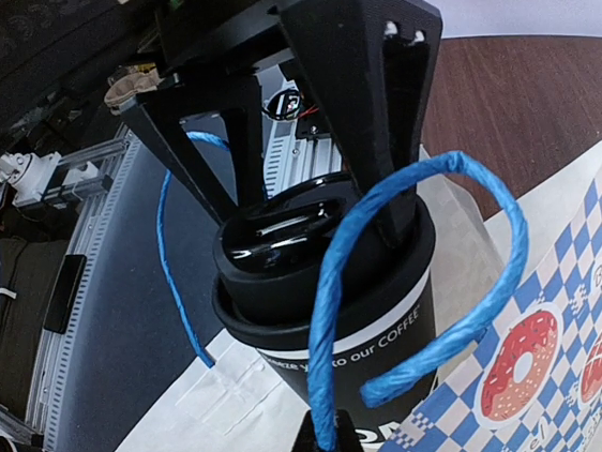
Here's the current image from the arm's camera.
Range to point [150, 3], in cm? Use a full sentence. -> Point [150, 3] sits 9cm from the camera.
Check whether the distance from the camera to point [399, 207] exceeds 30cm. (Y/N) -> N.
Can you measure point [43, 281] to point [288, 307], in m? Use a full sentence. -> As the crow flies, point [43, 281] to point [288, 307] is 0.82m.
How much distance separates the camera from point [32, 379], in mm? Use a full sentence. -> The range from the camera to point [32, 379] is 535mm.
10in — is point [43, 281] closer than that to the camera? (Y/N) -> N.
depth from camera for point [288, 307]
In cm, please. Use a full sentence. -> Point [288, 307] is at a depth of 10cm.
